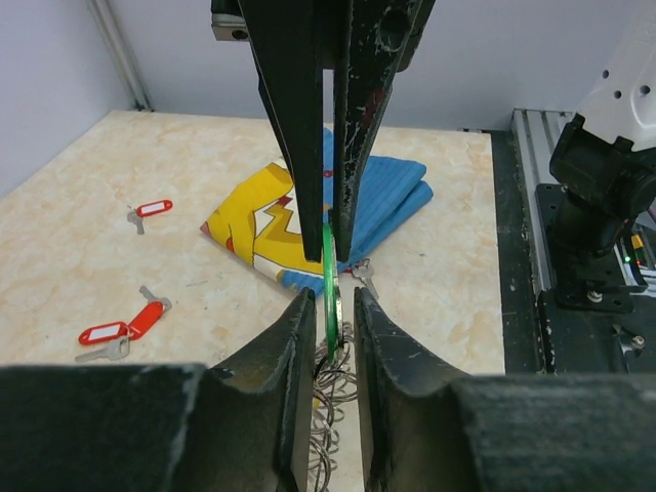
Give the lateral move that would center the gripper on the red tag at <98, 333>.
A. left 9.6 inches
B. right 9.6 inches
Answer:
A
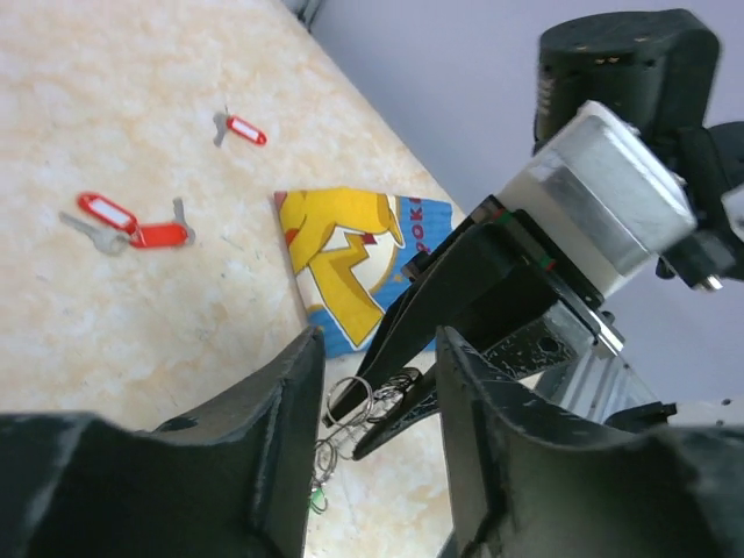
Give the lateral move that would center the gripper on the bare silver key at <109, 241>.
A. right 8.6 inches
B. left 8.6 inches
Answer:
B
